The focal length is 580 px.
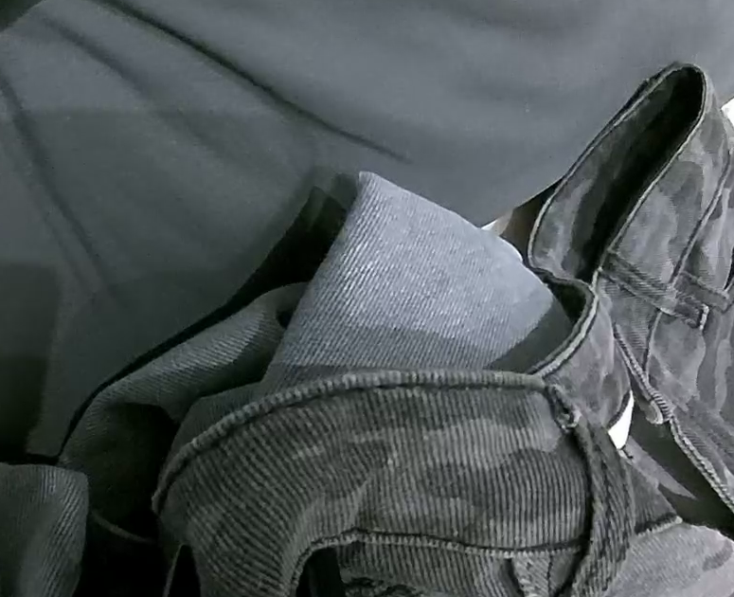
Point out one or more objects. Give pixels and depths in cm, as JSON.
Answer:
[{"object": "large dark grey-blue quilt", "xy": [63, 66], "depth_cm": 11.6}]

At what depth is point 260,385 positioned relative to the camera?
0.14m

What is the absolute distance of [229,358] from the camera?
145mm

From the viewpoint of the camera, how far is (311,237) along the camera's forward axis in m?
0.18

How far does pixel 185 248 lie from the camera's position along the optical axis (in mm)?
153

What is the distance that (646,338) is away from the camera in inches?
11.18

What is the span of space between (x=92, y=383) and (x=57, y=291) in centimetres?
2.7

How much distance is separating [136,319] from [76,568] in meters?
0.07

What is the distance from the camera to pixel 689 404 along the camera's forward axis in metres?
0.28

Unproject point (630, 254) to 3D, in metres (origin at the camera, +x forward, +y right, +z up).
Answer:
(0.279, 0.135, 0.027)

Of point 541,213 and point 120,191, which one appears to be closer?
point 120,191

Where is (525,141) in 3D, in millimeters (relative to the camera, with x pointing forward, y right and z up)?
(230, 66, 66)

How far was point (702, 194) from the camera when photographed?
0.909ft

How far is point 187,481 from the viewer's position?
0.366 ft

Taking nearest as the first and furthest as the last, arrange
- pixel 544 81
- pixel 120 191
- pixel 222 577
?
1. pixel 222 577
2. pixel 120 191
3. pixel 544 81

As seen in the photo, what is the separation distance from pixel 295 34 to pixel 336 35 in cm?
1.4

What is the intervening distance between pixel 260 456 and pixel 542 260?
0.677 ft

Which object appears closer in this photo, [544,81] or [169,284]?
[169,284]
